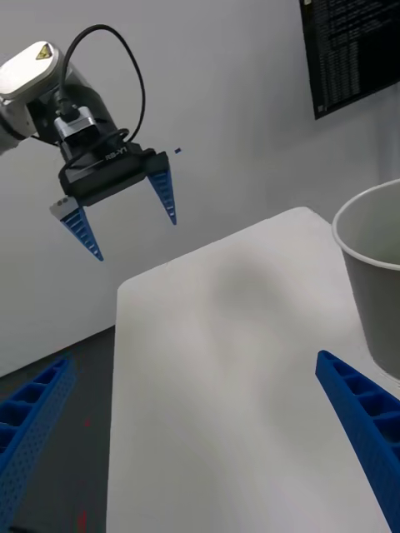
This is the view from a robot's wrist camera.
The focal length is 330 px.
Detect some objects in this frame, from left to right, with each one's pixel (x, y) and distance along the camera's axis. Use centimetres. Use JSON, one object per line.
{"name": "black monitor", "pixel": [352, 47], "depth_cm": 125.8}
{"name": "gray bucket", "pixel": [367, 229], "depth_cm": 48.2}

